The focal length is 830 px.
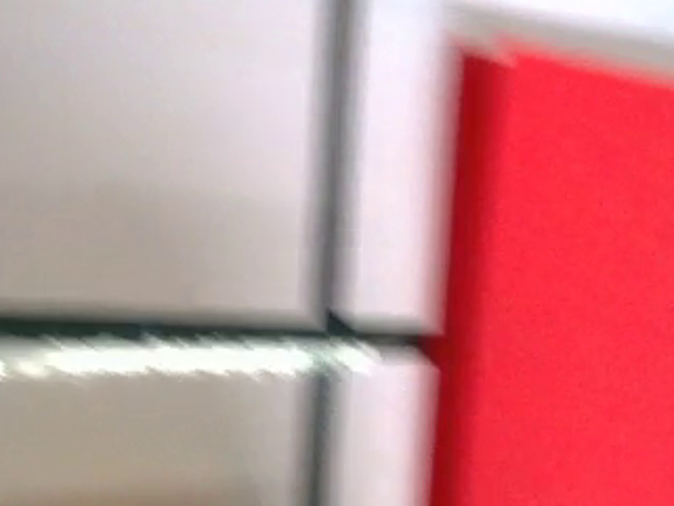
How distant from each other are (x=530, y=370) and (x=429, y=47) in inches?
1.80

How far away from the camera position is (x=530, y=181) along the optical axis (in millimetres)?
116

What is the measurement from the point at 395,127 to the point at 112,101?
37 mm

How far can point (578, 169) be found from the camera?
0.121 m

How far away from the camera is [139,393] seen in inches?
3.46

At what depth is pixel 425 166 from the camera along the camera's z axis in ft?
0.358

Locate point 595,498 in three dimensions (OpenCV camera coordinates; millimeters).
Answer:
(37, 36, 123)

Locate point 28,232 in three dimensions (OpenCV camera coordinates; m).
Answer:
(-0.031, -0.002, 0.082)

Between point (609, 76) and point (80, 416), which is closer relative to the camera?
point (80, 416)

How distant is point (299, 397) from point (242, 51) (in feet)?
0.134

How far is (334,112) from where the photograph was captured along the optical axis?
102 millimetres

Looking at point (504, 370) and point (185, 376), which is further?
point (504, 370)

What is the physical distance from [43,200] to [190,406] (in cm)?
2.8

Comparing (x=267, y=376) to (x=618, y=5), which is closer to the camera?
(x=267, y=376)

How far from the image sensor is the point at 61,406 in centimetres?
8.3

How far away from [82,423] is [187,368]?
1.3 centimetres

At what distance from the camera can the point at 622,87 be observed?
126mm

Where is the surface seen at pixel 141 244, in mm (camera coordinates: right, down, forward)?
(-21, -1, 88)

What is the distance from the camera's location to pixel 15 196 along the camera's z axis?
8.1cm

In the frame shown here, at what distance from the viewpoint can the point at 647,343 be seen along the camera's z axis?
13.0 centimetres

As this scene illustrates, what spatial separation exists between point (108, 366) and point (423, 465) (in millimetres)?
45
